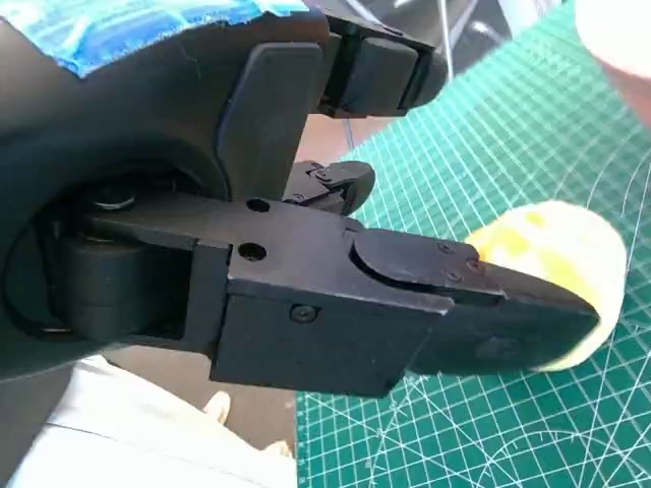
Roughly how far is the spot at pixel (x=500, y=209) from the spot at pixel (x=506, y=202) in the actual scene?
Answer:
6 mm
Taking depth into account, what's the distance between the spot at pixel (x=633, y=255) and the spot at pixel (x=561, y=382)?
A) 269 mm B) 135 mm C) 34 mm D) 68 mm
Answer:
D
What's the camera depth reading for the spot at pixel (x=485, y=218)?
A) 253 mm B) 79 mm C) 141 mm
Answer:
A
